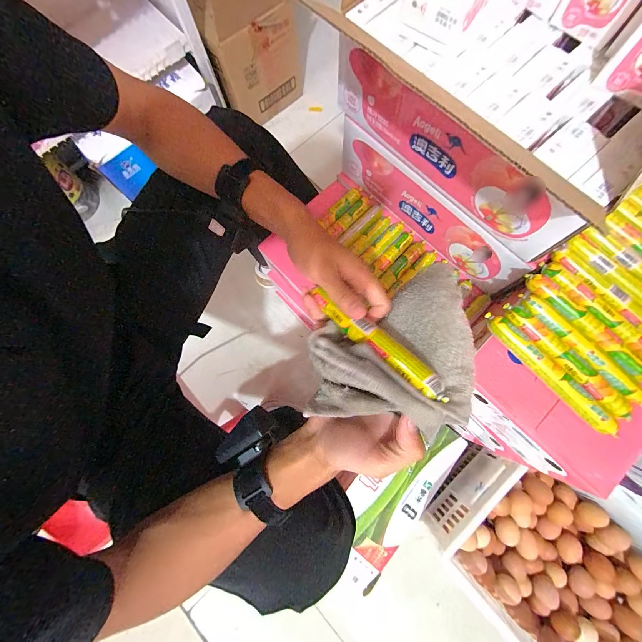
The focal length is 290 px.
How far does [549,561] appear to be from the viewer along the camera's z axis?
0.624 metres

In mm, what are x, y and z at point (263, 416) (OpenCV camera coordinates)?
(-61, 103, 309)

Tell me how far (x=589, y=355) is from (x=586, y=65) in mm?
309

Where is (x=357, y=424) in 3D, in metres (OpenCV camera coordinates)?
(0.032, 0.092, 0.253)

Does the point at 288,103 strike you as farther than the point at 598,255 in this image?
Yes

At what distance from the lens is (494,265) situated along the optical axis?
418 millimetres

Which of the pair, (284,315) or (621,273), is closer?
(621,273)

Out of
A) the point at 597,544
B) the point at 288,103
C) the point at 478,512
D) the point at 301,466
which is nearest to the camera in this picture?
the point at 301,466

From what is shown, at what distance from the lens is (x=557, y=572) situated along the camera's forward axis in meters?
0.607

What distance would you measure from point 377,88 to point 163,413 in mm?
555

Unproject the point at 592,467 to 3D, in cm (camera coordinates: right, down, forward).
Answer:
(30.3, 16.3, 32.0)

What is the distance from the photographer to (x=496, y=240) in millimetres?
382

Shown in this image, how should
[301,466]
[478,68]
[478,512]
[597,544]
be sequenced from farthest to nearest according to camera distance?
[597,544] → [478,512] → [478,68] → [301,466]

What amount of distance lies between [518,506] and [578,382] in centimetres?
44.1

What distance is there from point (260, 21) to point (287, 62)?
15.7cm

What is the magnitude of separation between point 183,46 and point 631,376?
110.2cm

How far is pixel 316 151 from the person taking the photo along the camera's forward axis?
102.8cm

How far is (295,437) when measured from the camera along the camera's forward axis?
0.964 ft

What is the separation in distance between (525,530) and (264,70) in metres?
1.363

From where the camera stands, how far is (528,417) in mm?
336

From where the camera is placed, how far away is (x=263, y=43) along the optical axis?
81.1cm

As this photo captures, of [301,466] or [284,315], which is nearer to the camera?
[301,466]

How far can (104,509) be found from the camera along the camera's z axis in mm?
359
